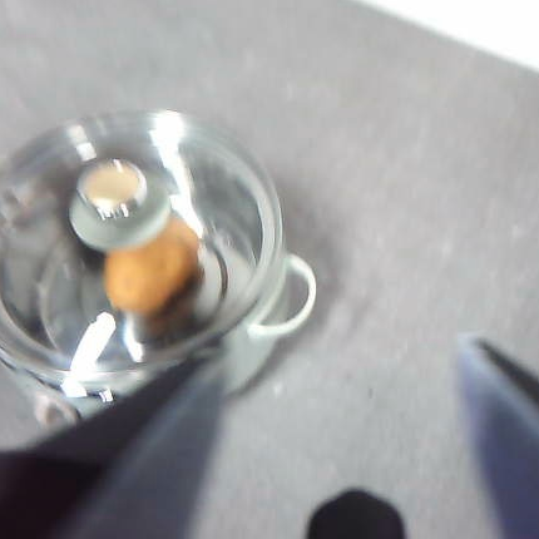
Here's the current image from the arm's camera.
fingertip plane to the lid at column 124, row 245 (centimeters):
26
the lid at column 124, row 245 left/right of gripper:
left
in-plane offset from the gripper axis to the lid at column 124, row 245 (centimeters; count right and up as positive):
-16, -8
